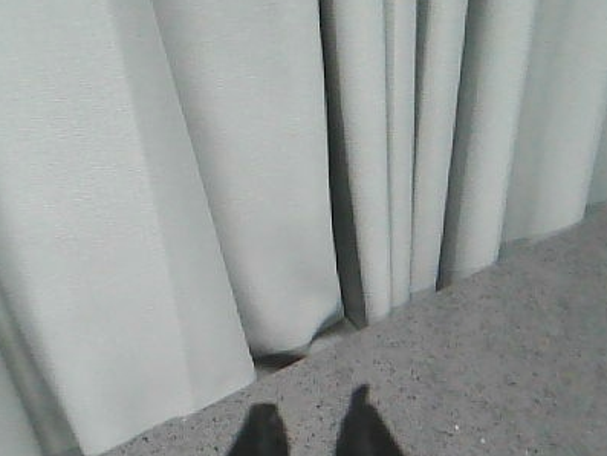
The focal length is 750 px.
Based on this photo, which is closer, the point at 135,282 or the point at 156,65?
the point at 156,65

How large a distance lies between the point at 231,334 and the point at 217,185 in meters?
0.10

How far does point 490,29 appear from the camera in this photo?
1.874 ft

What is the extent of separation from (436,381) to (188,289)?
192 mm

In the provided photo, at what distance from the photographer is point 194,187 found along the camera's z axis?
436 millimetres

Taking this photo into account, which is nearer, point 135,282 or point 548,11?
point 135,282

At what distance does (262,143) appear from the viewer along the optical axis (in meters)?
0.50

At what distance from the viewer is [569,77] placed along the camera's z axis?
64.4 centimetres

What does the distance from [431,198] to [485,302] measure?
95 millimetres

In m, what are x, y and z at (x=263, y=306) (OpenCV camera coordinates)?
(-0.030, 0.060, 0.572)

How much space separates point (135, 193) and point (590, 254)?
1.397ft

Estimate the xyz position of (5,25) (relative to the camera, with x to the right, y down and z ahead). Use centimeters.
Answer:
(-13.5, -9.1, 34.7)

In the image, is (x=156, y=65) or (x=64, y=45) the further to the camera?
(x=156, y=65)

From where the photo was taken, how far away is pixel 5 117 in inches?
14.56

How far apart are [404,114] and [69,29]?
10.44 inches

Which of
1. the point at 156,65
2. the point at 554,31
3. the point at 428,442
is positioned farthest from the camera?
the point at 554,31

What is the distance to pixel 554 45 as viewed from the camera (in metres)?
0.63

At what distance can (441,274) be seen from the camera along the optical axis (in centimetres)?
68.2

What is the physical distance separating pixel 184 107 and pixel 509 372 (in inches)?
11.45

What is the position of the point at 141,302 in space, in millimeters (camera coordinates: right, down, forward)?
(-96, 44, 446)

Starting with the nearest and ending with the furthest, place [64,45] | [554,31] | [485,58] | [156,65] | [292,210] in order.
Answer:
[64,45]
[156,65]
[292,210]
[485,58]
[554,31]

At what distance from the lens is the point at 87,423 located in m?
0.48

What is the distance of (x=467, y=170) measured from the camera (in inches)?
24.65
